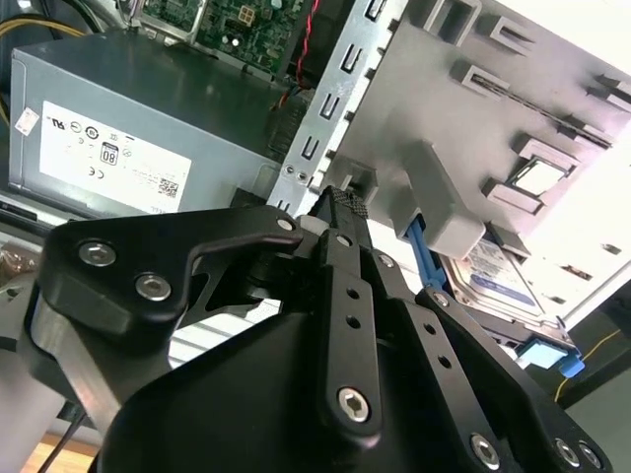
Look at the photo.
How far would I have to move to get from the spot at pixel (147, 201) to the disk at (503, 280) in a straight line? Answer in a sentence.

A straight line from the spot at pixel (147, 201) to the disk at (503, 280) would be 267 mm long.

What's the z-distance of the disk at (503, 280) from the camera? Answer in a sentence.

By my estimate, the disk at (503, 280) is 310 mm from the camera.

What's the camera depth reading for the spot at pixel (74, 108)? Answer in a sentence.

The z-distance from the camera to the spot at pixel (74, 108) is 197 mm.

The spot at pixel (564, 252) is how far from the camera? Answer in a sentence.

The spot at pixel (564, 252) lies at roughly 419 mm from the camera.

